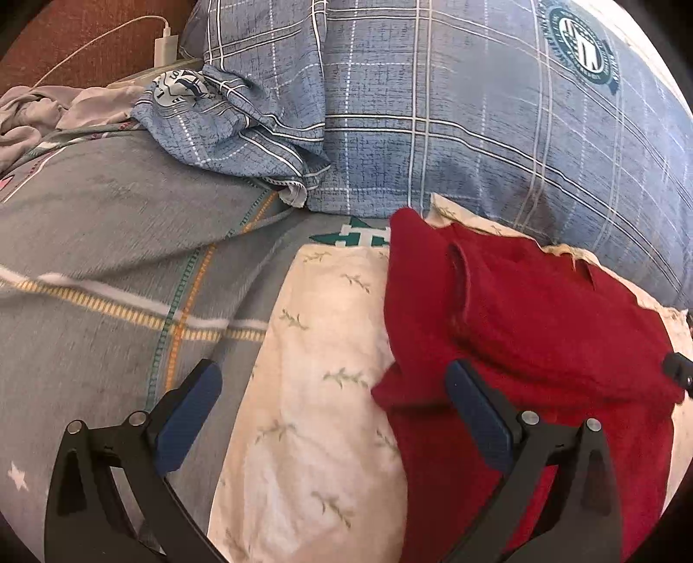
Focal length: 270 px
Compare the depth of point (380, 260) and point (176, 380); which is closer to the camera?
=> Point (176, 380) is nearer.
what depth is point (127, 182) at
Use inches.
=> Somewhere near 5.5 in.
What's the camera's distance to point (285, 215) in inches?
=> Close to 10.0 in.
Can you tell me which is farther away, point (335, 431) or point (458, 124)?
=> That would be point (458, 124).
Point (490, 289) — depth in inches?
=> It's about 5.0 in away.
